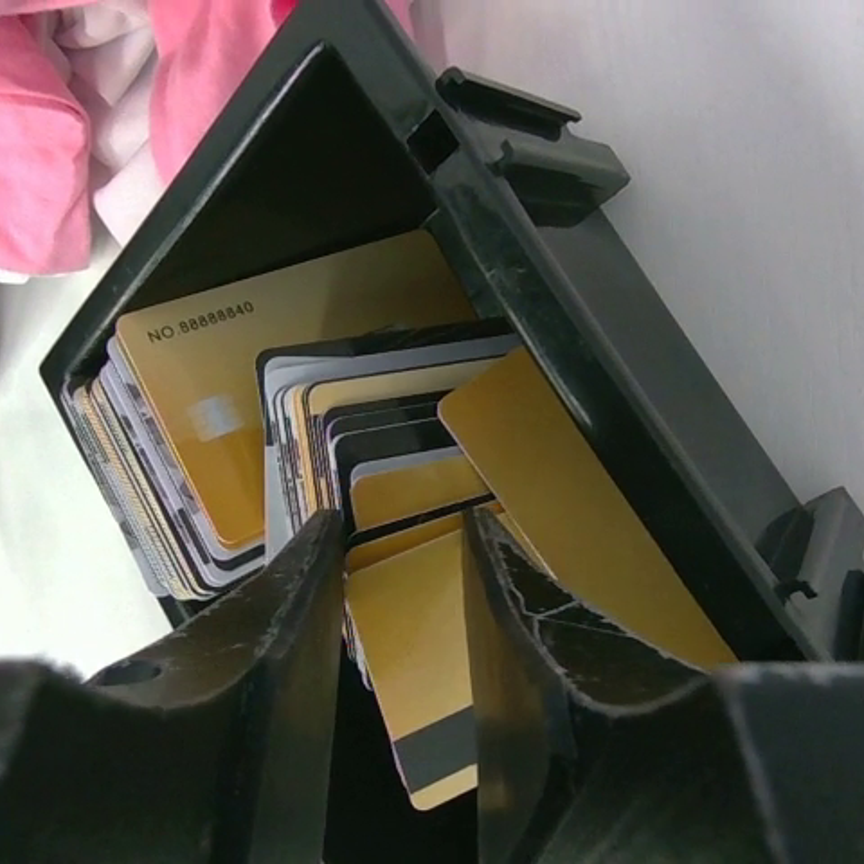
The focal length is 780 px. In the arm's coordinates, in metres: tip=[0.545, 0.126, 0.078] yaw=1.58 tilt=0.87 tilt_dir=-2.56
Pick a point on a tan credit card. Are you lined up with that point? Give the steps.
Tan credit card: at (193, 341)
Spot straight below the gripper: (401, 522)
Gap right in the picture ≈ -0.050 m
Gap up in the picture ≈ 0.033 m
Picture right, in the arm's axes = (cos(yaw), sin(yaw)) = (cos(1.58), sin(1.58)) = (-0.009, 1.000)
Picture up, in the arm's axes = (-sin(yaw), cos(yaw)) = (-1.000, -0.009)
Move = gap right · picture right + gap up · picture up = -0.050 · (-0.009, 1.000) + 0.033 · (-1.000, -0.009) = (-0.033, -0.050) m
Target = tip + move = (0.545, 0.126) + (-0.033, -0.050) = (0.512, 0.076) m
Length of the move = √((-0.033)² + (-0.050)²) = 0.060 m
Lined up (within 0.02 m)? 0.060 ≥ 0.02, so no
